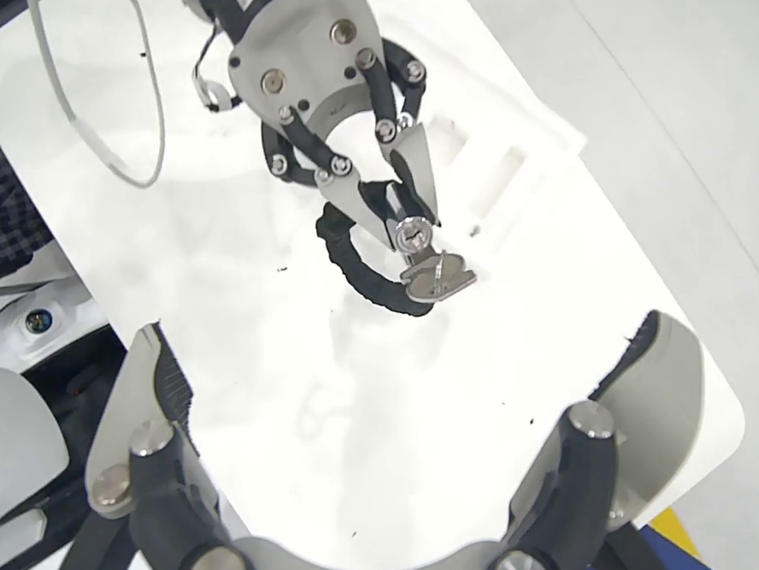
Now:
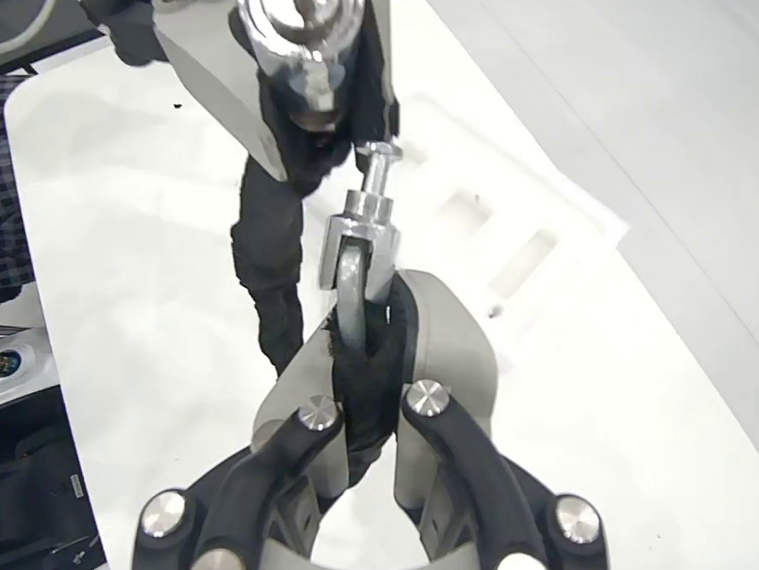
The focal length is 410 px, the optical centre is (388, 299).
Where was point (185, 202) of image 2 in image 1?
[180, 158]
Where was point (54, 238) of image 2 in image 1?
[68, 212]
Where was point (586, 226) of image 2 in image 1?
[551, 140]
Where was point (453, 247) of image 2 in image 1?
[435, 175]
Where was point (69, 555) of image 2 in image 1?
hidden
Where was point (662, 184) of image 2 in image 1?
[632, 45]
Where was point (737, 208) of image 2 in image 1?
[704, 66]
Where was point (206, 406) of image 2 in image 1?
[248, 338]
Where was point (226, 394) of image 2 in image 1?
[263, 326]
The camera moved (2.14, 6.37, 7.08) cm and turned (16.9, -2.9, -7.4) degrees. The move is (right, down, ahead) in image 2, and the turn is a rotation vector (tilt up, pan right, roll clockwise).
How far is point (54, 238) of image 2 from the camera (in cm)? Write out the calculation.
Match in image 1: (68, 212)
Lens distortion: too large to triangulate
Depth: about 45.1 cm
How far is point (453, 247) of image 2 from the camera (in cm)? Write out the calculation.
Match in image 1: (435, 175)
Lens distortion: small
Corrected for the turn = (435, 175) rotated by (-16.9, 2.9, 7.4) degrees = (461, 307)
Shift in y = 307 - 247 = 60 px
Pixels from centre = 307 - 299 = 8 px
Depth = (focal length * move down - pixels from centre * move ahead) / shift = (410 * 6.37 - 8 * 7.08) / 60 = (2611.7 - 56.64) / 60 = 2555.06 / 60 = 42.6 cm
